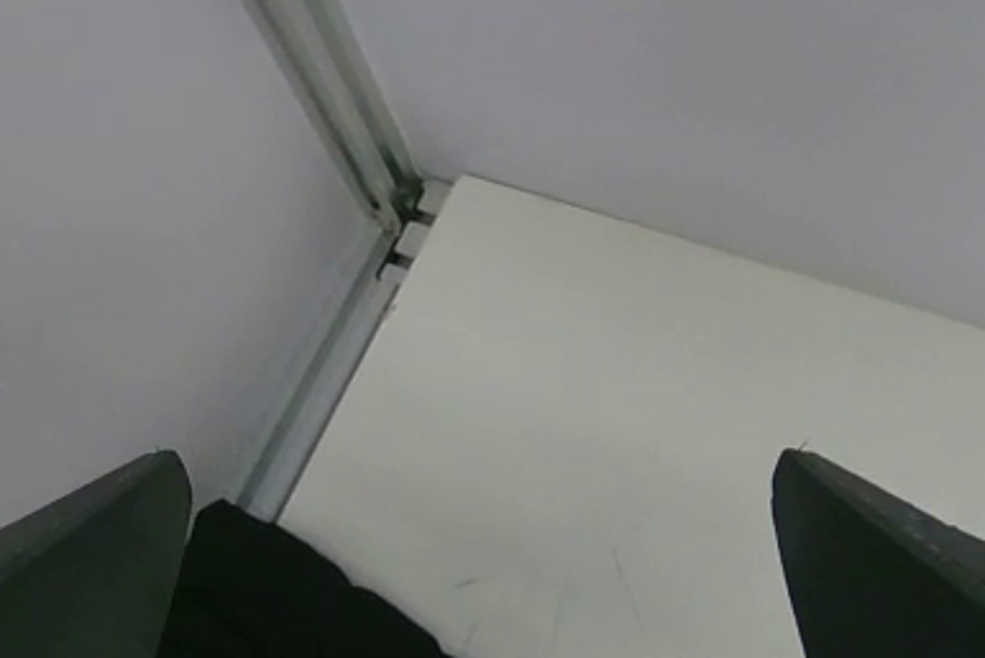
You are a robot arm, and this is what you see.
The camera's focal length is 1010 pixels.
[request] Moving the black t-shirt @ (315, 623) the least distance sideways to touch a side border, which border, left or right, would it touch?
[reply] Left.
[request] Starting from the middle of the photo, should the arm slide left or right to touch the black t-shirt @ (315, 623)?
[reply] Left.
